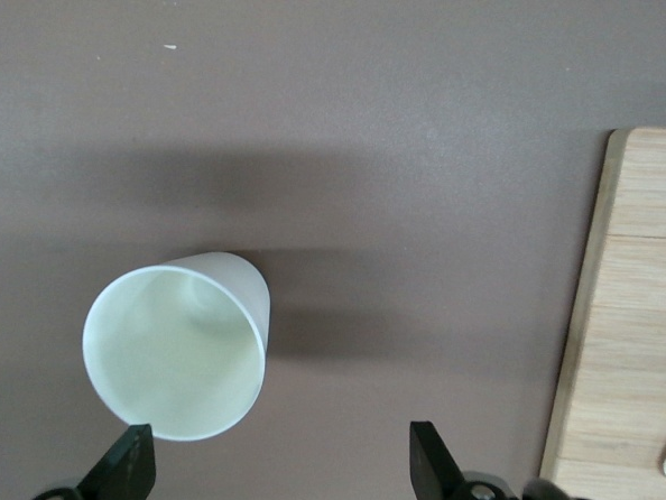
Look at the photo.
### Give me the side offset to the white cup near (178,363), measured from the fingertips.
5.5 centimeters left

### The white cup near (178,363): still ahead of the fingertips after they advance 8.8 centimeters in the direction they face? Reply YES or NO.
NO

